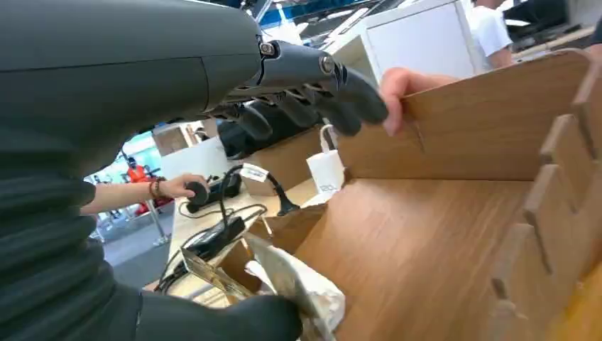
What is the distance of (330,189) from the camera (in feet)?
1.473

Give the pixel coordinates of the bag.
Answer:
(298, 284)

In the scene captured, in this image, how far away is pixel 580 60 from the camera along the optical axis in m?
0.133

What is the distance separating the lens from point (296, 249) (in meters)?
0.291

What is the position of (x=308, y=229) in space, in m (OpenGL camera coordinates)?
(0.003, -0.057, -0.299)

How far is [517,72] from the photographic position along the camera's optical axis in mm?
155

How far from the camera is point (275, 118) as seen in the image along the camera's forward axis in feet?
2.462

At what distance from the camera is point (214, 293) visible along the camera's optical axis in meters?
0.360

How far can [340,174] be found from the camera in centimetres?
43.8

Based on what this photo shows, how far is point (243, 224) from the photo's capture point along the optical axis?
1.921 feet
